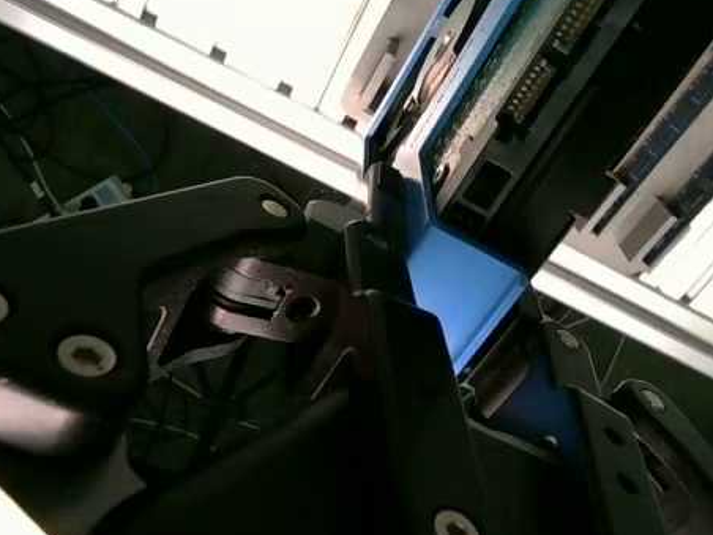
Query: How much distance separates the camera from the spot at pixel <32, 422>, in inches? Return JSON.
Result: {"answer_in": 2.5}
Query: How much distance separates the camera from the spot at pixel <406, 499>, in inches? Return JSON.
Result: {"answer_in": 2.6}
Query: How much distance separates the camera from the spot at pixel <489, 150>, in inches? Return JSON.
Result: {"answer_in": 4.8}
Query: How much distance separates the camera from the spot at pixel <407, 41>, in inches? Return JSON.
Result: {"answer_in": 12.7}
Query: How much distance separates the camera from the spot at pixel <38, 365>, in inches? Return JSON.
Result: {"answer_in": 2.6}
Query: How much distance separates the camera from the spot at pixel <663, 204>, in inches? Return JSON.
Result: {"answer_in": 13.4}
